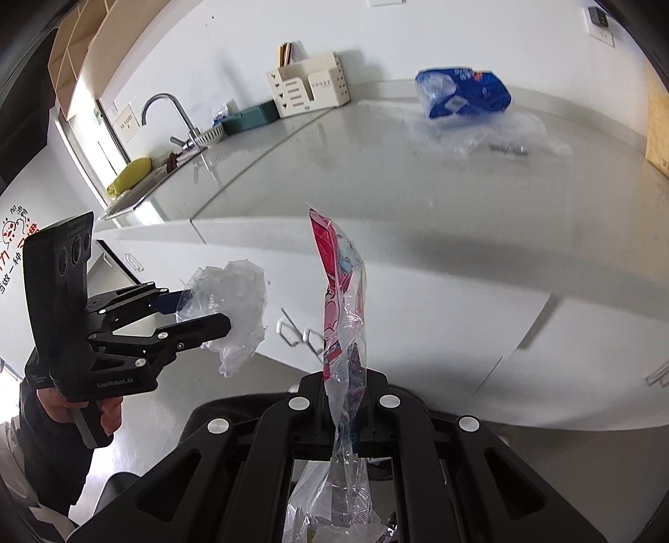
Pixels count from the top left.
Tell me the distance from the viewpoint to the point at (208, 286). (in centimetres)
Roughly 17.9 cm from the viewpoint.
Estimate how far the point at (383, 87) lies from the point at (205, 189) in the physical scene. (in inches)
Looks like 21.4 in.
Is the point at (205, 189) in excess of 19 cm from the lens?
yes
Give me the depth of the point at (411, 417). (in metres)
It's about 0.071 m away.
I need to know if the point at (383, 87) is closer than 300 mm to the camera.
no
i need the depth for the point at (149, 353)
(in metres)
Maybe 0.123 m.
